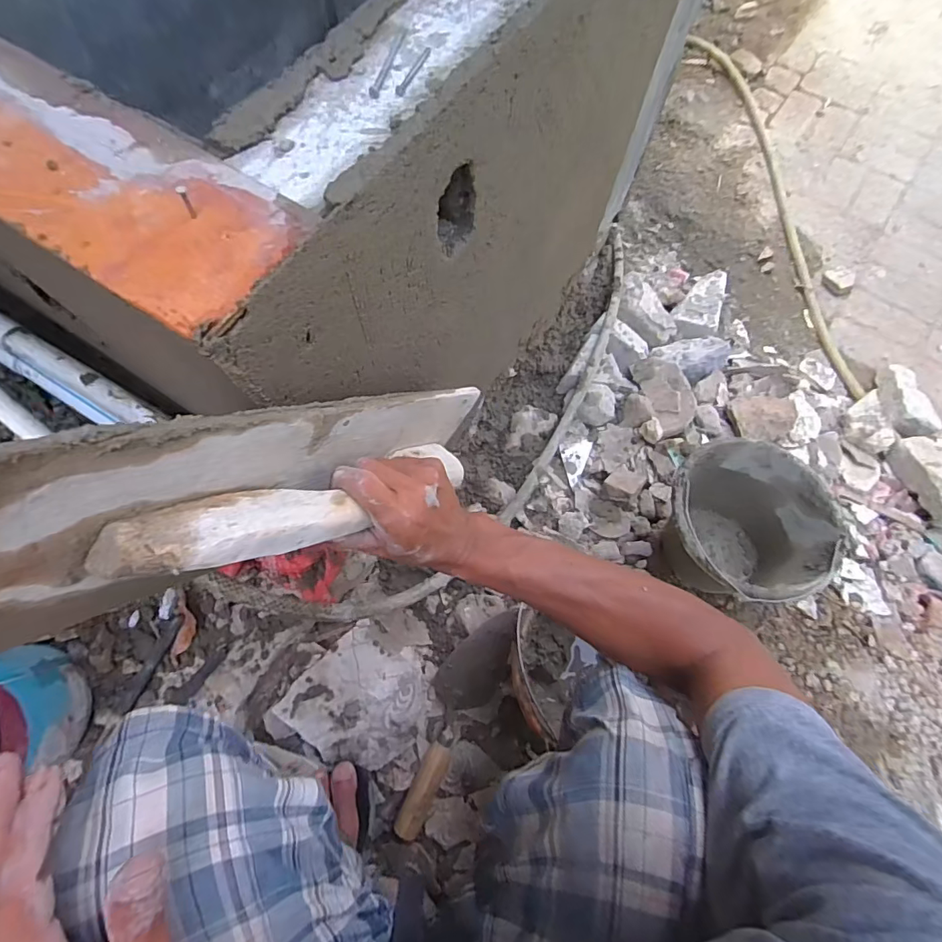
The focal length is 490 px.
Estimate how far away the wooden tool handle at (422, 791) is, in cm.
66.3
